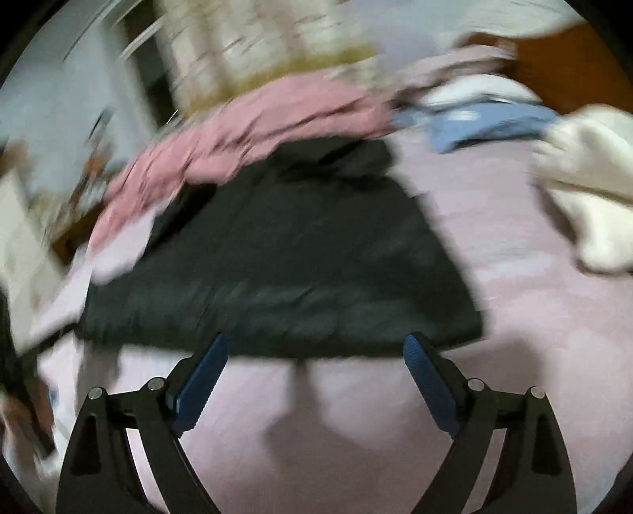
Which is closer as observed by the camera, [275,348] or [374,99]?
[275,348]

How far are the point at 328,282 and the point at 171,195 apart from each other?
1.03m

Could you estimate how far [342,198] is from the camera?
334 millimetres

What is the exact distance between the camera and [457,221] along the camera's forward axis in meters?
0.24

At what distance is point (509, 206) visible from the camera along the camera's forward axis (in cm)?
23.1

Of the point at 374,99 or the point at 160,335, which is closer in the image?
the point at 160,335

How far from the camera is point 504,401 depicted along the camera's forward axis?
5.7 cm

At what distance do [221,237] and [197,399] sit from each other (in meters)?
0.31

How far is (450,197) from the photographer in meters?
0.29

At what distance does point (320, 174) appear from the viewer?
0.43m

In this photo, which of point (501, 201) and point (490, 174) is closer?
point (501, 201)

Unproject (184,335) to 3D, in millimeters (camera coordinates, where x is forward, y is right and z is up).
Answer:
(202, -126, -66)

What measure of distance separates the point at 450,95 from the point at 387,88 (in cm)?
40.3

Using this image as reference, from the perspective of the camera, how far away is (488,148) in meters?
0.39

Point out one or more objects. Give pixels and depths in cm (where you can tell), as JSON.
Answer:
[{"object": "cream garment", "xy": [594, 185]}, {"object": "pink sheet", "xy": [533, 336]}, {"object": "black garment", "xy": [285, 260], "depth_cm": 24.5}]

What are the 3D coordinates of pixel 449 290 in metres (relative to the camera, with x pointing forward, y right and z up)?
(0.158, 0.097, -0.017)

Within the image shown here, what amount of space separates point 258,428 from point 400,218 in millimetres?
237

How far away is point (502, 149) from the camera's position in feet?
1.20
